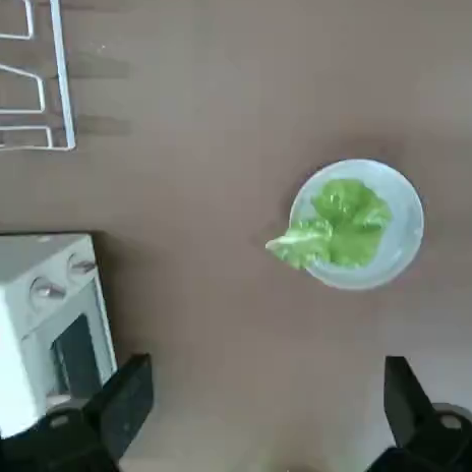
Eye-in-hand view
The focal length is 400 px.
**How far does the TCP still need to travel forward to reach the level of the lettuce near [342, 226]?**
39.7 centimeters

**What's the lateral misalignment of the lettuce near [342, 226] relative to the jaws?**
right 7.2 centimeters

